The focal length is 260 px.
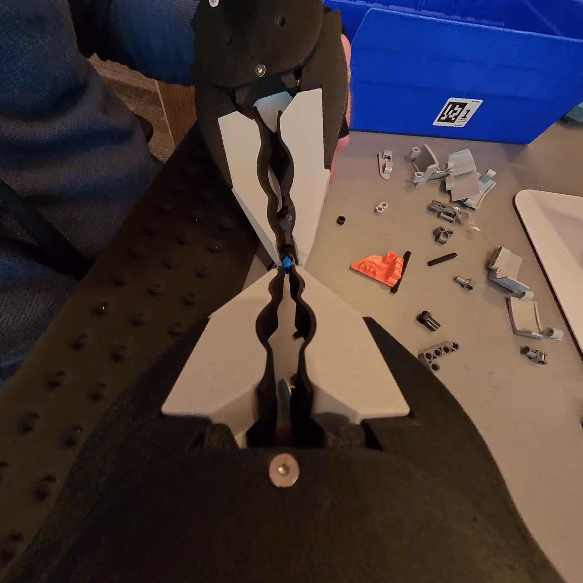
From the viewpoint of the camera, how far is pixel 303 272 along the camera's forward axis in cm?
12.4

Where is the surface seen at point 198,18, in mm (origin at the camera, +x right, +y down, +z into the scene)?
(-52, -151, 142)

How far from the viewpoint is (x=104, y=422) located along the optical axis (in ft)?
0.20

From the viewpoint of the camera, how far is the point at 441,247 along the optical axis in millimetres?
243

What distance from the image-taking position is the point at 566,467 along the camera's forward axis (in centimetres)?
17.1

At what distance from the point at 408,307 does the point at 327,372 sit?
0.526 ft

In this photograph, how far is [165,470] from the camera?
48 millimetres

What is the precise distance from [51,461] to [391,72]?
0.38 m

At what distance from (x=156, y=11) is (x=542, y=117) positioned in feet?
1.36

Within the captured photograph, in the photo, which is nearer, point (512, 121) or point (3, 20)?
point (3, 20)

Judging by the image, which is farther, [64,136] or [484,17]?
[484,17]

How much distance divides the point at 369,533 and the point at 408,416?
0.094 feet

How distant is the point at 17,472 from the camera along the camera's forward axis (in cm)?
11.7

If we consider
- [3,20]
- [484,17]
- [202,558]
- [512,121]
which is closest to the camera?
[202,558]

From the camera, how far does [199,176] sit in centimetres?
21.4

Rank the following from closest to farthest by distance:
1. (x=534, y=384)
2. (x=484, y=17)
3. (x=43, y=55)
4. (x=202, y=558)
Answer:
(x=202, y=558) < (x=43, y=55) < (x=534, y=384) < (x=484, y=17)

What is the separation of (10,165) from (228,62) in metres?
0.14

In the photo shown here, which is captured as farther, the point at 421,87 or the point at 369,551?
the point at 421,87

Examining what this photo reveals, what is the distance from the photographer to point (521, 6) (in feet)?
1.15

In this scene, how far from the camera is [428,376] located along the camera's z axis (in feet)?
0.24

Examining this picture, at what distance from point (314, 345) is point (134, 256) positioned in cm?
15.2

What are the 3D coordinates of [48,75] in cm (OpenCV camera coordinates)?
(-15.6, -13.8, 16.3)

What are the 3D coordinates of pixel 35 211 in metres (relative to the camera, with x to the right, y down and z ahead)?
(-0.151, -0.047, 0.149)
